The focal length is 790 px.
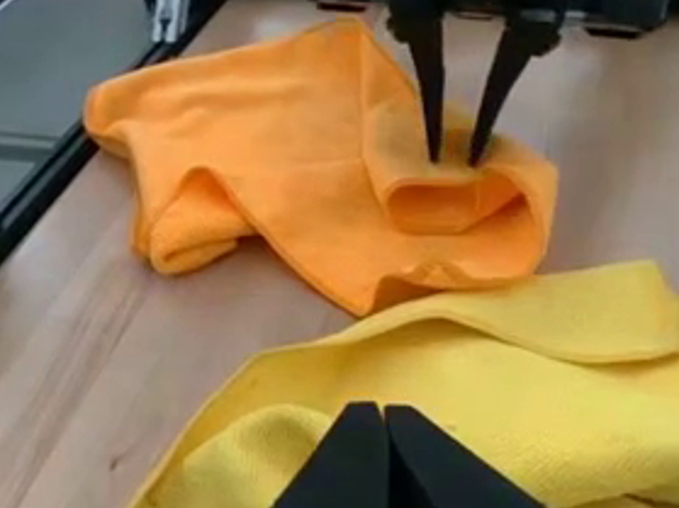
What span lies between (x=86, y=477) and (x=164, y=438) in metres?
0.04

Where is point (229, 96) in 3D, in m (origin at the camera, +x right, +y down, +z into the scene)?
(-0.073, -0.103, 0.526)

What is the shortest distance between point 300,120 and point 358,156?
57 millimetres

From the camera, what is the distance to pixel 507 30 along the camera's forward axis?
0.43m

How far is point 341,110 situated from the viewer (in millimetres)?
509

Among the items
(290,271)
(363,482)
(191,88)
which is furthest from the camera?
(191,88)

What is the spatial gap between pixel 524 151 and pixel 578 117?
0.345 feet

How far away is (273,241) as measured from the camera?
1.331 ft

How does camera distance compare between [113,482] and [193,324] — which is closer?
[113,482]

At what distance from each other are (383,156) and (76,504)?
9.82 inches

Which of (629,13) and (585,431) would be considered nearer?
(585,431)

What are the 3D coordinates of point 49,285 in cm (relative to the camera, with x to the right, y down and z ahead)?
(-15.3, 1.7, 41.0)

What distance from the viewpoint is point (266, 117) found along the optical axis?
1.664 ft

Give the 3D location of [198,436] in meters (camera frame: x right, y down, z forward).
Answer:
(-0.055, 0.070, 0.297)

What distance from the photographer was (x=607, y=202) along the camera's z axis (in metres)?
0.45

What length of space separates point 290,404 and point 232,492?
0.05m

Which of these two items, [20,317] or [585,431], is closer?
[585,431]

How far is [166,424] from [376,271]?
5.02 inches

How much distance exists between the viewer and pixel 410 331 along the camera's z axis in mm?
330

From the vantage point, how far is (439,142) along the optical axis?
1.450 ft

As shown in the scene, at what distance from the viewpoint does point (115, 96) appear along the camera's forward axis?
0.52 m

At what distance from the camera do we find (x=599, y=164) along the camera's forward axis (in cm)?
48.1

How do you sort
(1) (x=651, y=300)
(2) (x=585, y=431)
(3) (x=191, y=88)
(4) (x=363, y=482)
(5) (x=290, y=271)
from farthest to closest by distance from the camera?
(3) (x=191, y=88), (5) (x=290, y=271), (1) (x=651, y=300), (2) (x=585, y=431), (4) (x=363, y=482)
